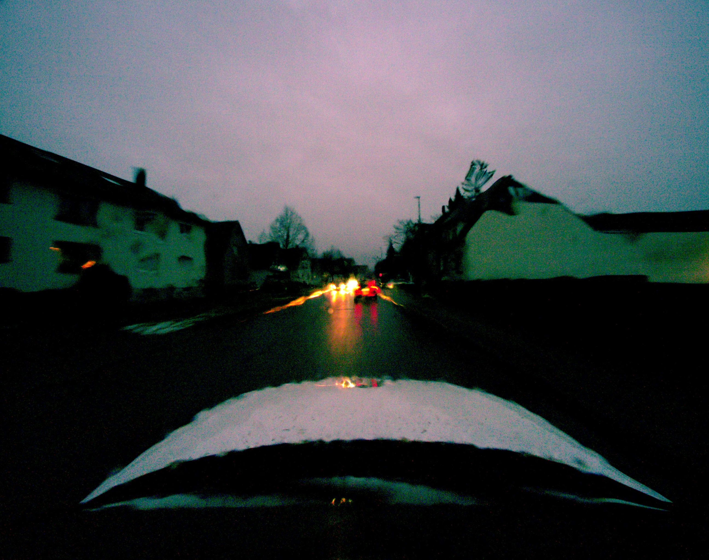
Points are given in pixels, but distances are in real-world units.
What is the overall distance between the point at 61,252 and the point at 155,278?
5.68 meters

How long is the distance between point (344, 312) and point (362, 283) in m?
8.05

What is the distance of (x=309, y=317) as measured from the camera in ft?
36.3

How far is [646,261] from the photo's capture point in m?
20.3

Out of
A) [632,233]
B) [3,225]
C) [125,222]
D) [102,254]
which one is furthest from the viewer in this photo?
[632,233]

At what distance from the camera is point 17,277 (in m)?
12.7

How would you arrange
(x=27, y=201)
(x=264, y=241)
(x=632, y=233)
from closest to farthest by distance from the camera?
(x=27, y=201)
(x=632, y=233)
(x=264, y=241)

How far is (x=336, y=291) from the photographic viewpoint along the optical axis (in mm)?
46731

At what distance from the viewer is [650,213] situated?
69.8ft

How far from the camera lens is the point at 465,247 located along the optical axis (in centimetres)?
2214

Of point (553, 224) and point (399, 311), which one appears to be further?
point (553, 224)

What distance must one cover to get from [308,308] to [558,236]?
2027 cm

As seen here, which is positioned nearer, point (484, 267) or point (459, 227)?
point (484, 267)

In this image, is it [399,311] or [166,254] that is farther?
[166,254]

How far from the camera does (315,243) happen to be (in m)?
32.1

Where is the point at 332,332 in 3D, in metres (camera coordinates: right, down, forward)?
(-0.78, 1.58, 7.81)

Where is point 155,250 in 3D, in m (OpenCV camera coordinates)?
(-15.38, -2.06, 20.03)

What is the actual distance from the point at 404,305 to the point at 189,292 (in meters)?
19.2

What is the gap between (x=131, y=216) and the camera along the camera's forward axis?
1823 centimetres

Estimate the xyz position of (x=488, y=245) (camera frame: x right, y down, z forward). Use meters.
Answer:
(10.52, -2.68, 21.71)

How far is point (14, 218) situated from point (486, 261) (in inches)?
1118

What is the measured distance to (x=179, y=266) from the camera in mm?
22349

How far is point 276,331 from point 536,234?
21.9m
